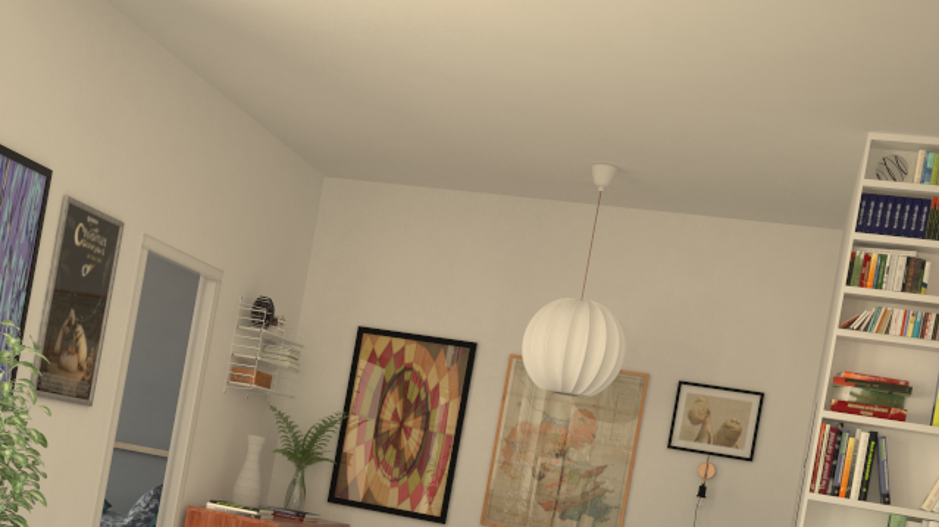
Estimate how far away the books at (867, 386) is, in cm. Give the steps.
Edges: (832, 378), (911, 390)
Real span ≈ 34.7 cm
Apparent span = sqrt((911 - 832)^2 + (390 - 378)^2) = 80 px
Focal length ≈ 1300 px
Depth = focal length * real span / apparent span = 1300 * 34.7 / 80 = 563.9 cm
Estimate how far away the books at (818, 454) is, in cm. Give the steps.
Edges: (824, 423), (811, 492)
Real span ≈ 30.7 cm
Apparent span = sqrt((824 - 811)^2 + (492 - 423)^2) = 70 px
Depth = focal length * real span / apparent span = 1300 * 30.7 / 70 = 570.1 cm
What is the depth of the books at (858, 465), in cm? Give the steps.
Edges: (867, 431), (851, 499)
Real span ≈ 30.3 cm
Apparent span = sqrt((867 - 851)^2 + (499 - 431)^2) = 70 px
Depth = focal length * real span / apparent span = 1300 * 30.3 / 70 = 562.7 cm
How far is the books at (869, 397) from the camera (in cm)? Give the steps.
Edges: (833, 388), (905, 401)
Real span ≈ 31.4 cm
Apparent span = sqrt((905 - 833)^2 + (401 - 388)^2) = 73 px
Depth = focal length * real span / apparent span = 1300 * 31.4 / 73 = 559.2 cm
